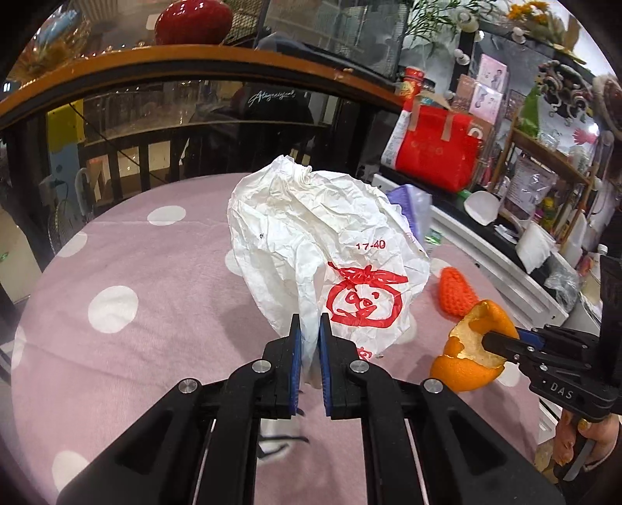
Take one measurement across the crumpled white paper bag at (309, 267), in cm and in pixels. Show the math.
Real size ≈ 11.1 cm
Endpoints: (254, 300), (402, 213)
Size in the image = √((402 − 254)² + (300 − 213)²) = 172 px
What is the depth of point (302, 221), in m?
0.139
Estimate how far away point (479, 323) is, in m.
0.157
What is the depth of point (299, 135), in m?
1.209
